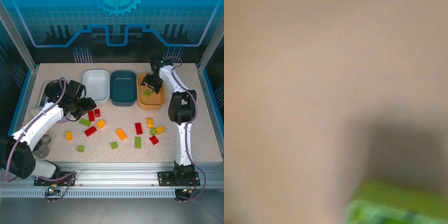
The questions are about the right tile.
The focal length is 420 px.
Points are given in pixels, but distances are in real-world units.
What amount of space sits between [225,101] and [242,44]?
2.2cm

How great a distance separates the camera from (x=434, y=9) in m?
0.128

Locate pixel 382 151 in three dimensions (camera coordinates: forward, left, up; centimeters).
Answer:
(14.1, -1.6, -1.3)

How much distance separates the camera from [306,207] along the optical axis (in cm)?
15.5

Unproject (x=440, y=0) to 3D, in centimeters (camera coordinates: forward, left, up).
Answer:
(12.8, -3.1, 3.2)

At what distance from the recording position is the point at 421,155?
0.137m

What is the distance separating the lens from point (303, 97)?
0.146 m

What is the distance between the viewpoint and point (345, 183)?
5.80 inches

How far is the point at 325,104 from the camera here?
14.4cm

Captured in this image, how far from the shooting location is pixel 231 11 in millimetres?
148

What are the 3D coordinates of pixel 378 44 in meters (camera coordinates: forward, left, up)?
(0.135, -0.013, 0.021)

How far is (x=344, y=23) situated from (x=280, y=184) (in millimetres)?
63

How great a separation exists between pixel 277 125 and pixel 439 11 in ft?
0.217

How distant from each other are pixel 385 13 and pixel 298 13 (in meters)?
0.029

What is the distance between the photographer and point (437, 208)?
0.124m

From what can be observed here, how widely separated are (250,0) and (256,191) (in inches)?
2.70

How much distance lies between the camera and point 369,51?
0.448ft
